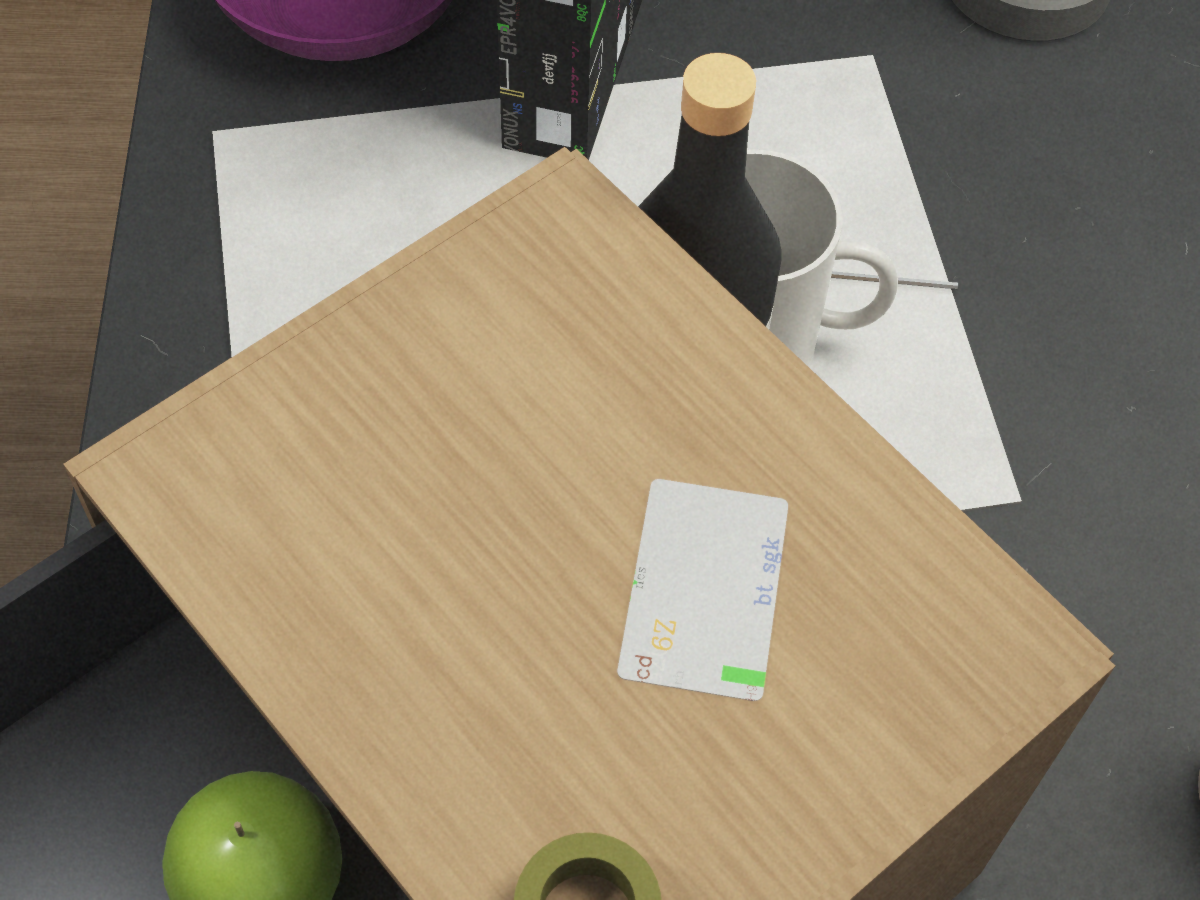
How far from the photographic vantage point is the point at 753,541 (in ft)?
2.297

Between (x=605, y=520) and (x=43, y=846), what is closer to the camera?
(x=605, y=520)

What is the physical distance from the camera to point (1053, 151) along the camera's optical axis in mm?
1129

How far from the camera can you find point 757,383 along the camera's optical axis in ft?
2.422

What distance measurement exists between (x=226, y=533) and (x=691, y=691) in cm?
18.7

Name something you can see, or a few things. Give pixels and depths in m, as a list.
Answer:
- card (704,590): 0.689 m

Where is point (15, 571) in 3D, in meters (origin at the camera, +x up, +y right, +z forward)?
(-0.109, -0.524, 1.637)

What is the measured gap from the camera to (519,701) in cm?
66.5

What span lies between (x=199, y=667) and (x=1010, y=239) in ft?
1.839

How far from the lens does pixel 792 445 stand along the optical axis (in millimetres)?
724

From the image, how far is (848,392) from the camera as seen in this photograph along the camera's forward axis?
3.381ft

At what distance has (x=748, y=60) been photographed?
3.810 ft

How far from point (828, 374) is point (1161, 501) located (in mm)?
195

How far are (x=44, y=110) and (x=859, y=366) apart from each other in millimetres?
1179

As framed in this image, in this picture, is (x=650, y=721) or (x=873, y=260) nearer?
(x=650, y=721)

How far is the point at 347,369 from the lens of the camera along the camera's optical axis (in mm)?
737

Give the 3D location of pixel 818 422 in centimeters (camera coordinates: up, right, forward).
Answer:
(1.1, 8.7, 72.9)
